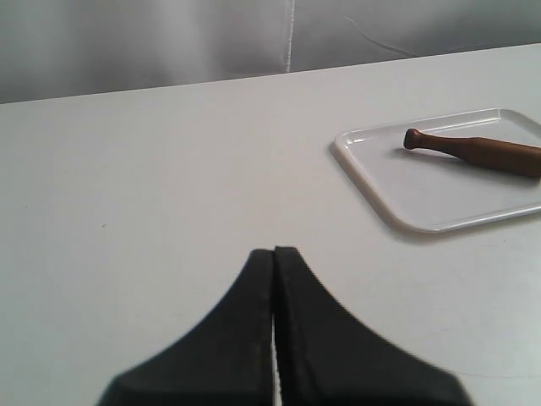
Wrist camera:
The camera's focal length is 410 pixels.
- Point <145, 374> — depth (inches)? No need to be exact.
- 2 in from the camera.
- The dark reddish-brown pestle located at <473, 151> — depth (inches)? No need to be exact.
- 17 in from the camera.
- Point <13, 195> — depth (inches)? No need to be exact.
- 19 in from the camera.
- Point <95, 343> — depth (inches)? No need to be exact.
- 13 in from the camera.
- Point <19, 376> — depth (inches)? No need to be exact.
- 13 in from the camera.
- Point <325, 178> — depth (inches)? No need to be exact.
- 18 in from the camera.
